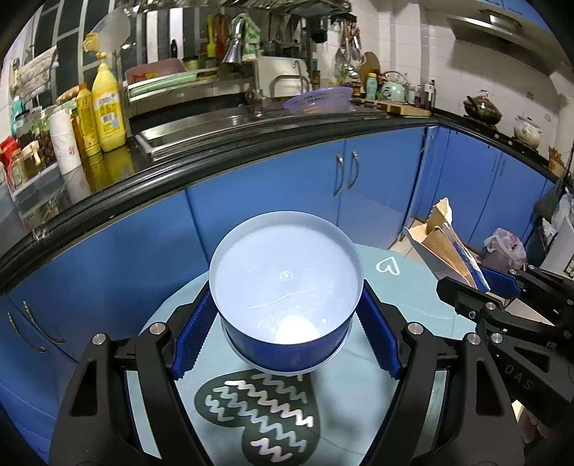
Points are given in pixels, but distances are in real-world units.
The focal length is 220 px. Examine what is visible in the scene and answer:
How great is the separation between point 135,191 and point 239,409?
290mm

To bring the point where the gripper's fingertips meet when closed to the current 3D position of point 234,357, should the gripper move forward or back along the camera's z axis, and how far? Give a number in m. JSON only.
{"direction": "forward", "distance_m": 0.109}

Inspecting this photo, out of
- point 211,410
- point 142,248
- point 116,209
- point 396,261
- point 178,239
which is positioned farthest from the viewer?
point 396,261

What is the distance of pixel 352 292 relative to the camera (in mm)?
87

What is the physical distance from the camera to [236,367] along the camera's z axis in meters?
0.229

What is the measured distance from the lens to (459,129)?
92.9cm

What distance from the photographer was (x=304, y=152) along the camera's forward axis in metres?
0.408

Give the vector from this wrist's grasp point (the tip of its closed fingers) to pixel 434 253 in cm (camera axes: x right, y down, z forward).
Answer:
(10.5, -1.9, 0.1)

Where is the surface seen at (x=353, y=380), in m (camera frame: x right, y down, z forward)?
(0.079, 0.176, 0.209)

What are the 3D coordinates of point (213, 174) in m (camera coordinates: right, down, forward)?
(-0.107, -0.084, 0.309)

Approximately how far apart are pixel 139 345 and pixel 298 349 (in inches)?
2.44

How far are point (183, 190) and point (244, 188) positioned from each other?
4.11 inches

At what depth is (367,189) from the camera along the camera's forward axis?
666 mm

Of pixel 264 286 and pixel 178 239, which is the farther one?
pixel 178 239

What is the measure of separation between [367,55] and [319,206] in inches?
53.46

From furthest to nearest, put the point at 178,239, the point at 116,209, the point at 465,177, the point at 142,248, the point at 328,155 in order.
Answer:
1. the point at 465,177
2. the point at 328,155
3. the point at 178,239
4. the point at 142,248
5. the point at 116,209

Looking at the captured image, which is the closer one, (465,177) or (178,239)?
(178,239)

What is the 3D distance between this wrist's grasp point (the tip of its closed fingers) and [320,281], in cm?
4.4

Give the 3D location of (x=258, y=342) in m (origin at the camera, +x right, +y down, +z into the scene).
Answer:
(-0.011, 0.043, 0.077)

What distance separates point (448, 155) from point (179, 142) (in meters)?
1.470

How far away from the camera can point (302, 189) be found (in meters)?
0.453

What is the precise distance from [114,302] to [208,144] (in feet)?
0.959

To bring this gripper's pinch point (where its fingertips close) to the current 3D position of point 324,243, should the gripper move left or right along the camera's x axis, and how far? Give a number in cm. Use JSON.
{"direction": "right", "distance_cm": 1.9}

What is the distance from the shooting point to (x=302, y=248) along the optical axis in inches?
4.07

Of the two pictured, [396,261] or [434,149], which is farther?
[434,149]

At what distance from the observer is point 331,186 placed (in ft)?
1.708

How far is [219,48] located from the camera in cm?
54.1
